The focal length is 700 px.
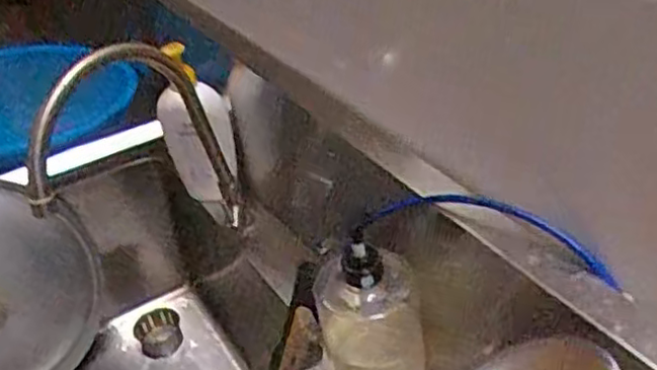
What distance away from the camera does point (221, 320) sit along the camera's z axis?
1.11 meters

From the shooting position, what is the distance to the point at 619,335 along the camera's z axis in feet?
1.38

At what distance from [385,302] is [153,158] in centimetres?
53.0

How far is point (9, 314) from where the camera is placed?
952mm

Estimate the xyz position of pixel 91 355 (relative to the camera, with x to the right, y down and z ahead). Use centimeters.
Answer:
(-36.7, 26.3, 107.4)

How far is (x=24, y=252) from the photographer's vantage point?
95.9 centimetres

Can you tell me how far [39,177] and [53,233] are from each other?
374mm

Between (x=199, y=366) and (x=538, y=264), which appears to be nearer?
(x=538, y=264)

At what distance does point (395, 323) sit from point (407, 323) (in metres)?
0.01

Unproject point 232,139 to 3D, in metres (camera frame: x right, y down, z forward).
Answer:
(-0.122, -0.058, 0.885)

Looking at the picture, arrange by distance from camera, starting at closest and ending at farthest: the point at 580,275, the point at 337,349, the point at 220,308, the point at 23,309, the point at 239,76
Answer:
the point at 580,275
the point at 337,349
the point at 239,76
the point at 23,309
the point at 220,308

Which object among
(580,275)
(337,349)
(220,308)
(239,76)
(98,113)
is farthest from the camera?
(98,113)

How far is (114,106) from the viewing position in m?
1.25

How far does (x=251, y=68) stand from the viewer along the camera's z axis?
0.75 metres

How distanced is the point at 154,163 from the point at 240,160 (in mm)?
174

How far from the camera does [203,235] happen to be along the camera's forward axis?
0.97 m

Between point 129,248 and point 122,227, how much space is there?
0.04 meters

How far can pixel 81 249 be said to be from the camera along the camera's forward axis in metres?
1.01

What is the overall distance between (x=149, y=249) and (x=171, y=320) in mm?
155

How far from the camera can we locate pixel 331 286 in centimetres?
58.4

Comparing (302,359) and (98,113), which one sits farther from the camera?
(98,113)

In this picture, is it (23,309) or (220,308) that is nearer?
(23,309)

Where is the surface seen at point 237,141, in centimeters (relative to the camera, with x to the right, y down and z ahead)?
(-11.5, -5.5, 88.1)
